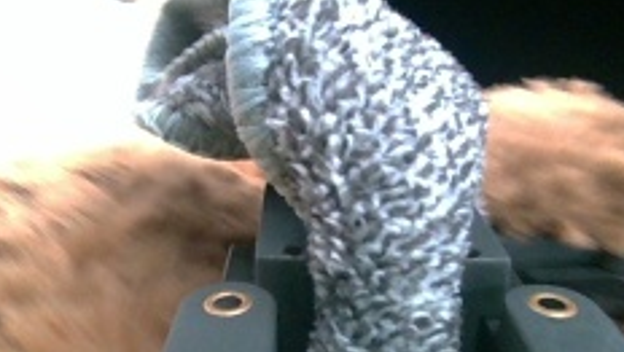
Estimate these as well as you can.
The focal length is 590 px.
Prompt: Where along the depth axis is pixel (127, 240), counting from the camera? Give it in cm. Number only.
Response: 12.1

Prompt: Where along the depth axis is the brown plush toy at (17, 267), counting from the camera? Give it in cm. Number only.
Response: 11.9

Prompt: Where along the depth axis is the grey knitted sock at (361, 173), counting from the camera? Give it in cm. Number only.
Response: 8.0

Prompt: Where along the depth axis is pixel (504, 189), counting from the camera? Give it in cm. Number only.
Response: 14.8

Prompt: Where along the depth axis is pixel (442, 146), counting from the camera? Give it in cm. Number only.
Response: 8.3

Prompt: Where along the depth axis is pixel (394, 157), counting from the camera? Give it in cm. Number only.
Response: 8.0

